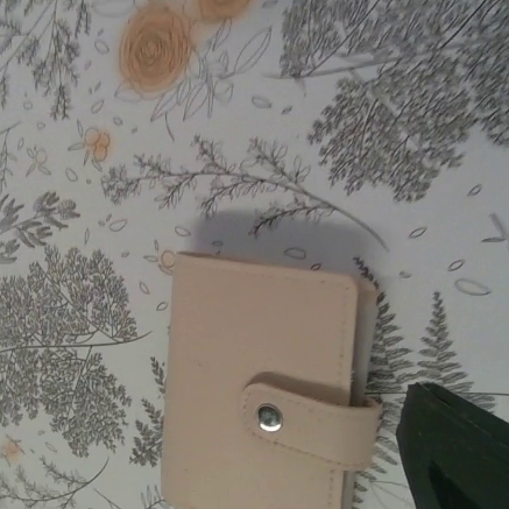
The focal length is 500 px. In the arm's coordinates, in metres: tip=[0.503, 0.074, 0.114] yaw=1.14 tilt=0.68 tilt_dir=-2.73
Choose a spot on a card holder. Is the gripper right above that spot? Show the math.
Card holder: pixel (260, 382)
Spot straight below the gripper: (330, 332)
Gap right in the image ≈ -0.025 m
Gap up in the image ≈ -0.020 m
Image right, in the arm's axes = (cos(yaw), sin(yaw)) = (cos(1.14), sin(1.14)) = (0.418, 0.909)
Image up, in the arm's axes = (-sin(yaw), cos(yaw)) = (-0.909, 0.418)
Move = gap right × image right + gap up × image up = -0.025 × (0.418, 0.909) + (-0.020) × (-0.909, 0.418) = (0.008, -0.031) m
Target = tip + move = (0.503, 0.074) + (0.008, -0.031) = (0.511, 0.043) m
Distance to move = √(0.008² + (-0.031)²) = 0.032 m
Lined up (within 0.02 m)? 0.032 ≥ 0.02, so no
